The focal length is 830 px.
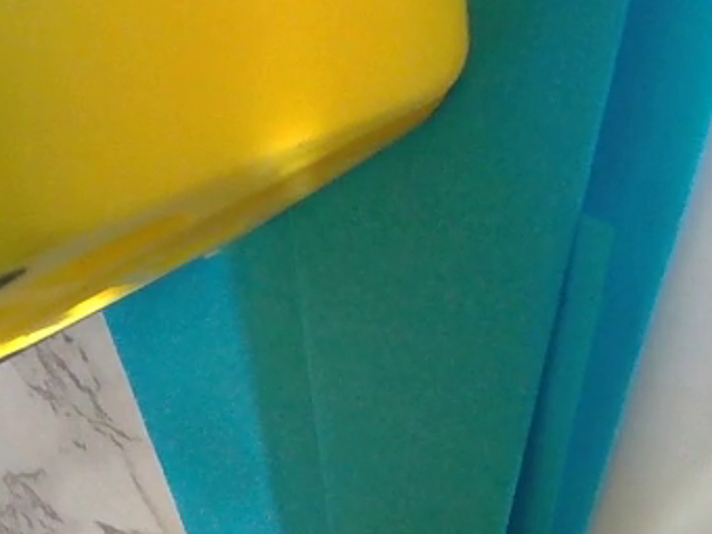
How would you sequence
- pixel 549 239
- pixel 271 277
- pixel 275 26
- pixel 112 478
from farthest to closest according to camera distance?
pixel 112 478 → pixel 271 277 → pixel 549 239 → pixel 275 26

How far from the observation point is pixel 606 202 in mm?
65

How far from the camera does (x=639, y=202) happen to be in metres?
0.064

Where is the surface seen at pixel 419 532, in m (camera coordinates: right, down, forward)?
(0.006, 0.026, 0.078)

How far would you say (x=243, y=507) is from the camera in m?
0.094

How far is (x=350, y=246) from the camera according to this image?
0.256 ft

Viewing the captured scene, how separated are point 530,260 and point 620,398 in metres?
0.013

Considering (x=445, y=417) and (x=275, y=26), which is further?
(x=445, y=417)

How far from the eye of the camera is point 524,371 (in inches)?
2.75

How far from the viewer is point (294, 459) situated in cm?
8.8

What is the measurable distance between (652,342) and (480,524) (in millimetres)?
23

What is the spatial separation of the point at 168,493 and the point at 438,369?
0.165 feet

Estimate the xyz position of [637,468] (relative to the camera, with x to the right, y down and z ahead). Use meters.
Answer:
(0.023, 0.017, 0.068)

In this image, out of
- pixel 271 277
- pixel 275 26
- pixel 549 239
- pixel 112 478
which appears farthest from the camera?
pixel 112 478

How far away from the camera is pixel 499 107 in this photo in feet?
0.218

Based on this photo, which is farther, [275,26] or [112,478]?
[112,478]

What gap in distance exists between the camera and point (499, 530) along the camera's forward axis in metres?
0.073

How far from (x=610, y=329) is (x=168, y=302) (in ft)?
0.176

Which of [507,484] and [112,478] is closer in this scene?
[507,484]

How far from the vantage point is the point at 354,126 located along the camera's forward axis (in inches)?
2.05

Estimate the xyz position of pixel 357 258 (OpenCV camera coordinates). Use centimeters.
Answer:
(0.0, -0.1, 7.8)
